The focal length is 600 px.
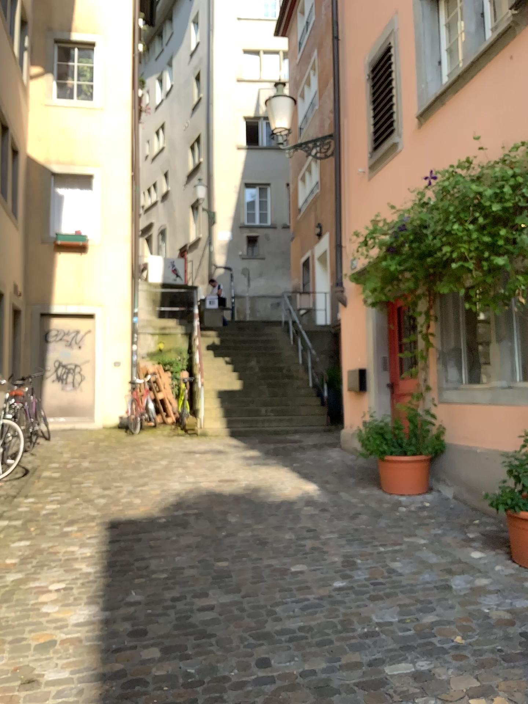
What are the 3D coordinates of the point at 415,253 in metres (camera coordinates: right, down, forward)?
(1.23, -0.79, 4.88)

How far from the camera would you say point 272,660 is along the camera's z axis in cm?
262

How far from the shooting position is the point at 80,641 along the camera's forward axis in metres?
2.82

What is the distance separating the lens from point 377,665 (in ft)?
8.36

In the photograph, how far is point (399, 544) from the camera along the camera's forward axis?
4020 mm

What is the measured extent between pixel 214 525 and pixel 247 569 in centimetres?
96

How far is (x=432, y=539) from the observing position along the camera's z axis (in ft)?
13.5

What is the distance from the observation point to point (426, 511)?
15.5 feet

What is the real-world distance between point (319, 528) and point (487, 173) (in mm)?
2828

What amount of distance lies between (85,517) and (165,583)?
162 centimetres

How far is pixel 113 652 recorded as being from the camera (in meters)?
2.71

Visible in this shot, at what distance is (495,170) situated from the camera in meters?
4.11

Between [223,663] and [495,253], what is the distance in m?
3.10

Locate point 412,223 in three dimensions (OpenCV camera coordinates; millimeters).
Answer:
(1195, -1031, 4832)

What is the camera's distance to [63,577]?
11.7 ft

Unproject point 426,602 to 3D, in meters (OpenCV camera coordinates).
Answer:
(0.85, 1.33, 3.14)
